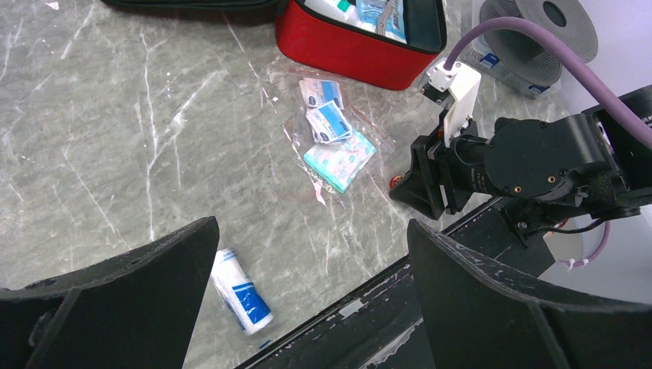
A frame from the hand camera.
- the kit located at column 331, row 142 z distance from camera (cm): 42
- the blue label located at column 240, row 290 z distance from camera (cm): 31
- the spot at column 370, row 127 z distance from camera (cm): 47
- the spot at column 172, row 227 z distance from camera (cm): 34
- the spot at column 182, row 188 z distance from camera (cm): 35
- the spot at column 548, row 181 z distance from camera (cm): 23
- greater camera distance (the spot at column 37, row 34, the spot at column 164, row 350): spot at column 37, row 34
